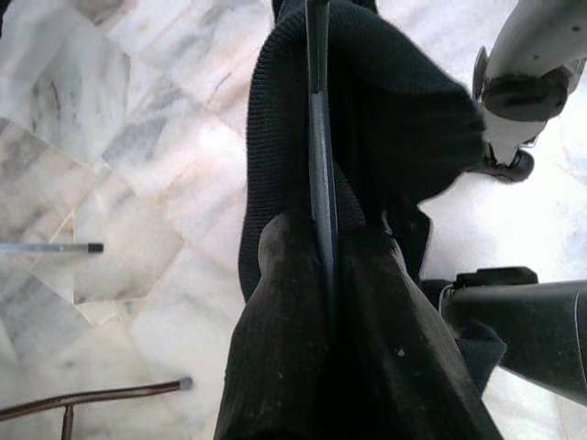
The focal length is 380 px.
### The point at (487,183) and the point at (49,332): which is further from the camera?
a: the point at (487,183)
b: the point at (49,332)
b: the point at (49,332)

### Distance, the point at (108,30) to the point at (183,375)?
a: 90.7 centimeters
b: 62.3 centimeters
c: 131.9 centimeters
a: 90.7 centimeters

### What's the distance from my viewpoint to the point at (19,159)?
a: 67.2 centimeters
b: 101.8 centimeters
b: 101.8 centimeters

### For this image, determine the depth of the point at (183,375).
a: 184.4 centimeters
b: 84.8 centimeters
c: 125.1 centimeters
b: 84.8 centimeters

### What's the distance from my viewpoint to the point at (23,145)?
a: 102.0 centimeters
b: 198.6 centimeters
a: 102.0 centimeters

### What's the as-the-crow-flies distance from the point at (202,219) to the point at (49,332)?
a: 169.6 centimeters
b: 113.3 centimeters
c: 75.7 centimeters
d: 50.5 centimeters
d: 50.5 centimeters

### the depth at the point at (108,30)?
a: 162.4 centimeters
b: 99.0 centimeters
b: 99.0 centimeters

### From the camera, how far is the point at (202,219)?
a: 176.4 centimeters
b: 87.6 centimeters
b: 87.6 centimeters

